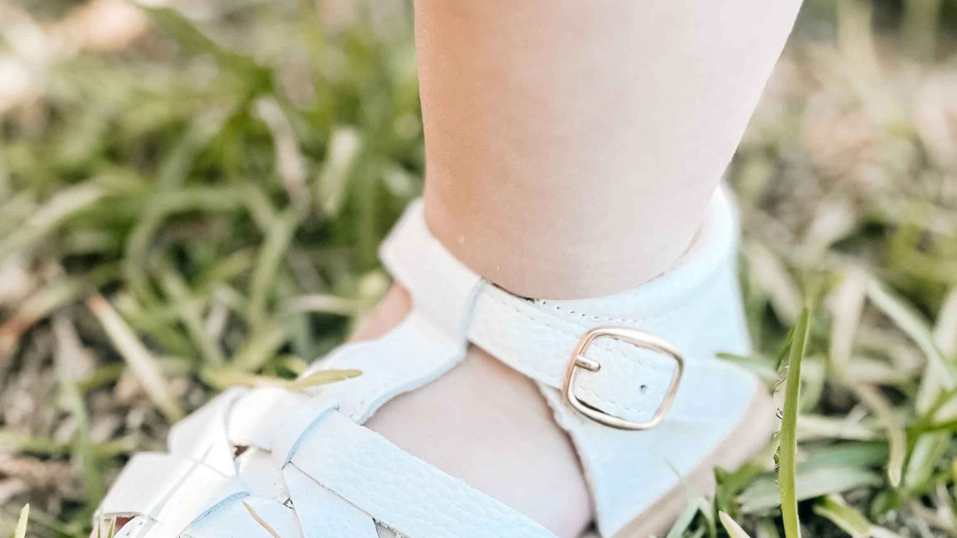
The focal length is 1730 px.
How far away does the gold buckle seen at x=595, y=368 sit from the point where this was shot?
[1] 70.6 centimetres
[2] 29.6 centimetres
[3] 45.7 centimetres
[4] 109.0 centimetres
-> 2
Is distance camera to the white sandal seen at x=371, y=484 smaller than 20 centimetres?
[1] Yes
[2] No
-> 2
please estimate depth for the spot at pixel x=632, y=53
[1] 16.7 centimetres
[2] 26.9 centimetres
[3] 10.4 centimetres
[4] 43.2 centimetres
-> 2
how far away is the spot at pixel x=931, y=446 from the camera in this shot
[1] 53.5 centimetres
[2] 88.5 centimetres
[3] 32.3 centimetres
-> 3
